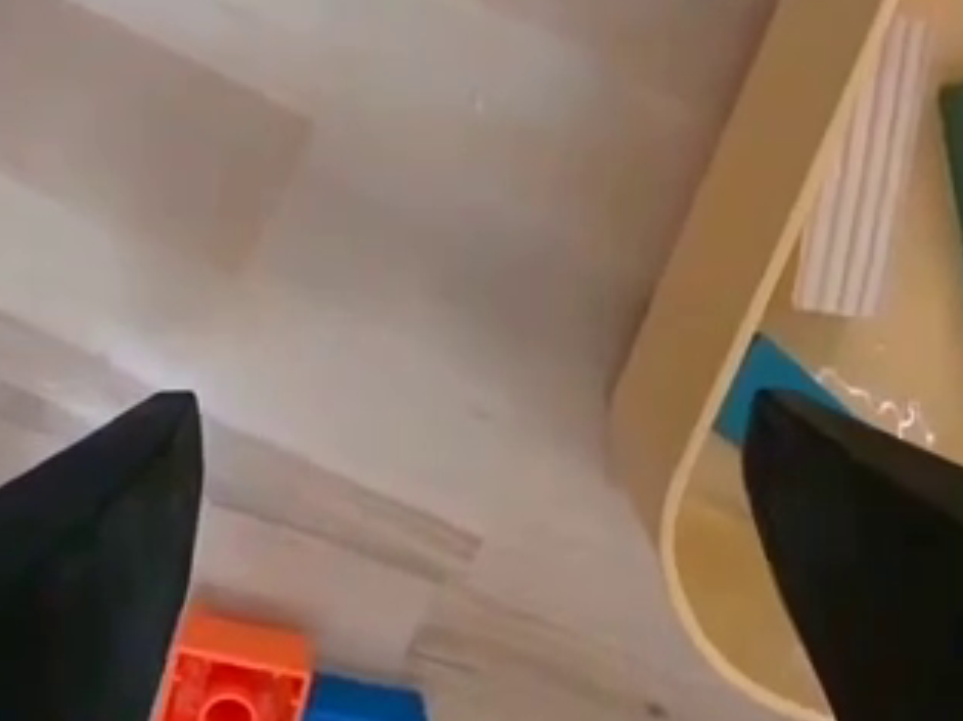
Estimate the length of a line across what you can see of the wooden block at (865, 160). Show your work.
True span ≈ 7.1 cm
Endpoints: (832, 313), (897, 20)
Span in the image = √((897 - 832)² + (313 - 20)²) = 300 px
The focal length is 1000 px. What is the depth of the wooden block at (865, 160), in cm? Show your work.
Distance = focal length · true span / span in the image = 1000 · 7.1 / 300 = 23.7 cm
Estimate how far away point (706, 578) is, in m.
0.22
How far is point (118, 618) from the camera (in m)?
0.08
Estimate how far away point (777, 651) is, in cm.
19.4
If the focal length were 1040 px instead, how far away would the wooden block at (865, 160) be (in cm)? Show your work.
Distance = focal length · true span / span in the image = 1040 · 7.1 / 300 = 24.6 cm
